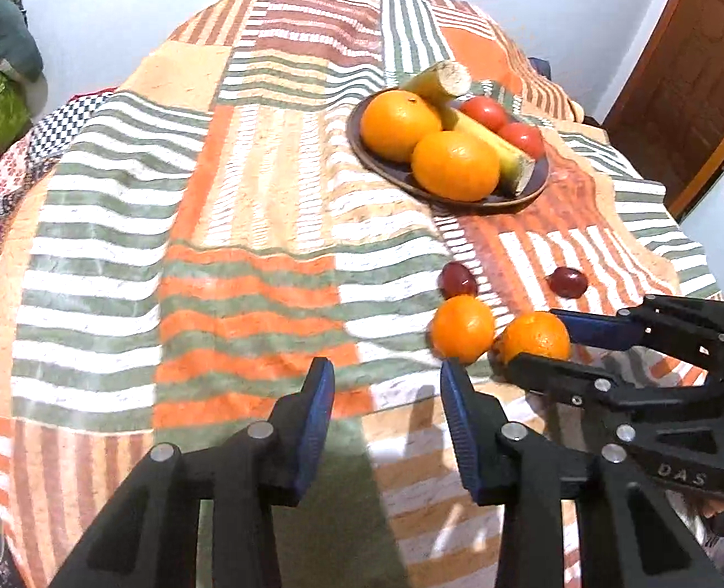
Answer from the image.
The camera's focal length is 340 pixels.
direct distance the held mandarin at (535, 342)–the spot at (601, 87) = 2362 mm
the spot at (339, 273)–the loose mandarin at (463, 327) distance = 83 mm
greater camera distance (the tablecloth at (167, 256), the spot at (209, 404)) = the tablecloth at (167, 256)
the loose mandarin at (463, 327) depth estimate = 158 mm
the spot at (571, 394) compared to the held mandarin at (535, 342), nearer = the spot at (571, 394)
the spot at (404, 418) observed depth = 151 mm
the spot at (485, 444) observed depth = 73 mm
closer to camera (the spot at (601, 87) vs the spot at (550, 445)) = the spot at (550, 445)
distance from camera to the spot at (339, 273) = 206 mm
